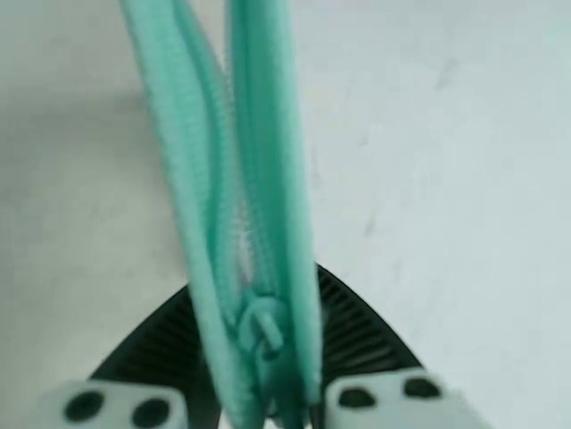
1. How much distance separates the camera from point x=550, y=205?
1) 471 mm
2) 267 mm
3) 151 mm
2
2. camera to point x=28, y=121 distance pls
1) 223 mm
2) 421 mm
1
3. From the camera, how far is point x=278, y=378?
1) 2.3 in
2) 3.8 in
2
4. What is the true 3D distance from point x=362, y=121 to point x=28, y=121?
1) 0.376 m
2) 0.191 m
2
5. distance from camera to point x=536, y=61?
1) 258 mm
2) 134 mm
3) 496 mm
1
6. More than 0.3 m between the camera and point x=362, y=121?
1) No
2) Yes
1
